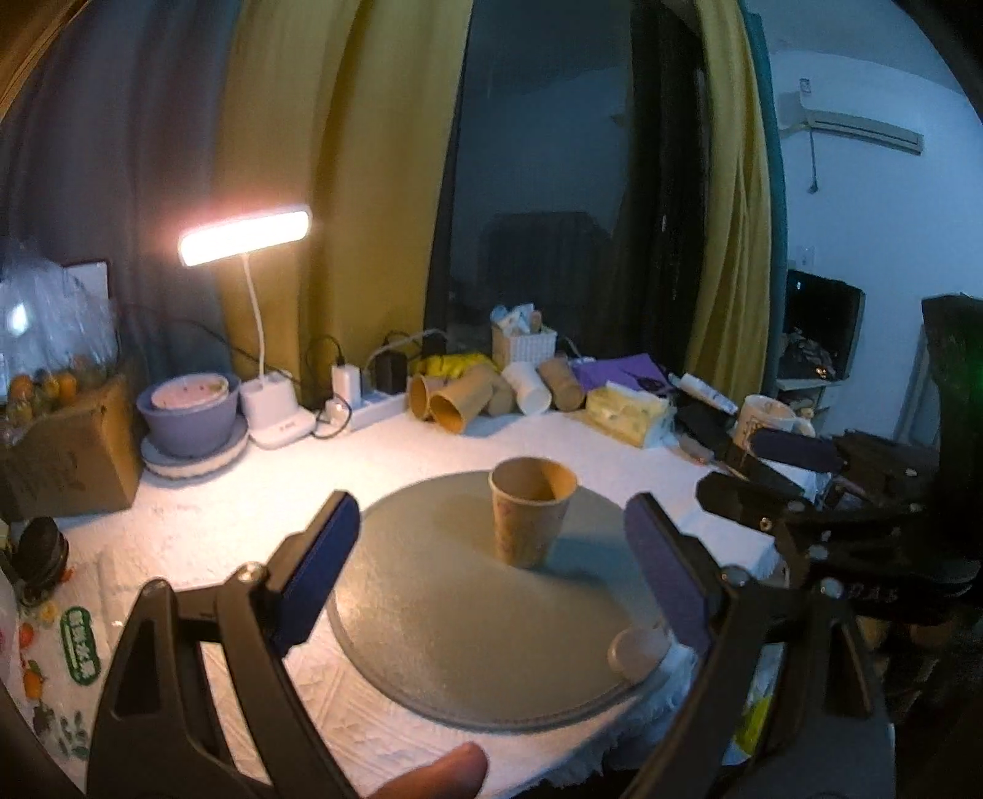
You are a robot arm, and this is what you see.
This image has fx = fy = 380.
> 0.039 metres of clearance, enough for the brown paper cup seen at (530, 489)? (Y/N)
N
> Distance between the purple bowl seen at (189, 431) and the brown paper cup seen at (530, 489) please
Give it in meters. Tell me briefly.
The distance is about 0.405 metres.
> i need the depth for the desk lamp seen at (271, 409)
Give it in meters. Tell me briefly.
Around 0.482 metres.
